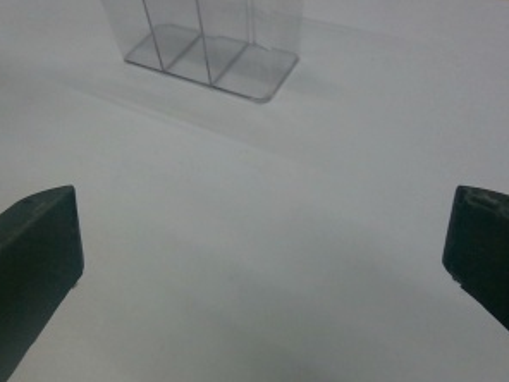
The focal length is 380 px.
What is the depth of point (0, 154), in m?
0.245
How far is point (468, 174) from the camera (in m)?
0.199
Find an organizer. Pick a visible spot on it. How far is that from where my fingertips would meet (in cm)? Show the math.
Where the fingertips would meet: at (255, 196), depth ≈ 11.2 cm
Organizer: at (205, 23), depth ≈ 22.6 cm
Ahead = object depth − fingertip depth = 22.6 − 11.2 = 11.4 cm
Right of the fingertips ≈ -2.1 cm
Down from the fingertips ≈ -9.8 cm
Straight-line distance = √(ahead² + right² + down²) = √(11.4² + (-2.1)² + (-9.8)²) = 15.2 cm
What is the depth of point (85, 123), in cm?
25.6
